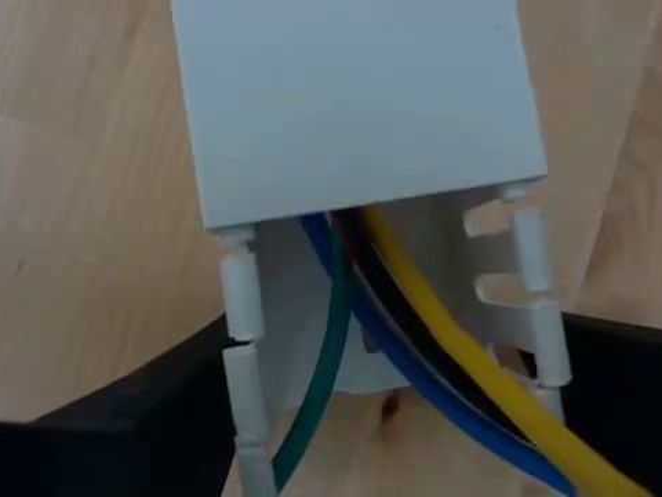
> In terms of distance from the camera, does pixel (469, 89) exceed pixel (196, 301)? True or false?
false
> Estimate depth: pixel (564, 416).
about 8.2 centimetres
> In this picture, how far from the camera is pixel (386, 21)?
about 6.9 centimetres
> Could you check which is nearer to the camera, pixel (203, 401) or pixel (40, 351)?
pixel (203, 401)
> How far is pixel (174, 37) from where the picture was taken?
about 11.3 centimetres
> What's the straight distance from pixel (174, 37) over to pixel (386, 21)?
about 6.7 centimetres
